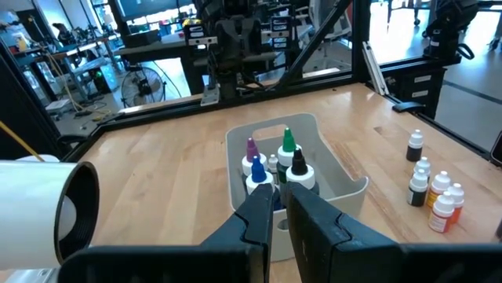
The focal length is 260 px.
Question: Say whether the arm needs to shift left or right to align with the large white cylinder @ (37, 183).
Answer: left

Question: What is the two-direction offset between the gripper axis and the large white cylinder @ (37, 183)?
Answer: left: 20.9 centimetres, then down: 5.7 centimetres

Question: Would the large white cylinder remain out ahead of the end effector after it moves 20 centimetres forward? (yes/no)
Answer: no

